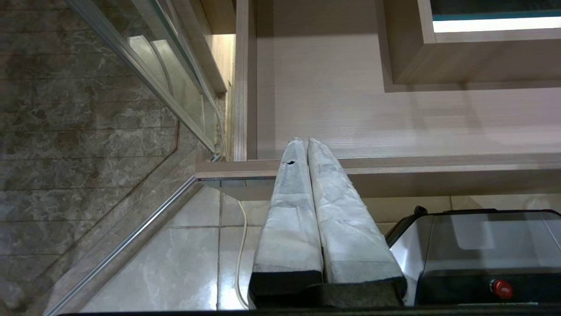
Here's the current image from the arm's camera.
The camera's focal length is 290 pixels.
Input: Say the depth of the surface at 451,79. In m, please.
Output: 0.505
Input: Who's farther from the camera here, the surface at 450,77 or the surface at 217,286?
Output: surface at 217,286
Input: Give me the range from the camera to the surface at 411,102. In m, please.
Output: 0.513
